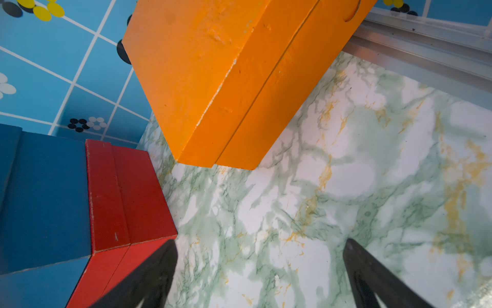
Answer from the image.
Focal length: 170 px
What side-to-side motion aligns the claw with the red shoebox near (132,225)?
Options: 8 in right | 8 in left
8 in left
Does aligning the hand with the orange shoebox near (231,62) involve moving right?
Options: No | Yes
No
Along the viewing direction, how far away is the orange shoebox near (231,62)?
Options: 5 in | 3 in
5 in
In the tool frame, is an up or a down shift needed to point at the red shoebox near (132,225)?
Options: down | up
down
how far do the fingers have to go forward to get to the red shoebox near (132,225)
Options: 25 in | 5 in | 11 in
5 in
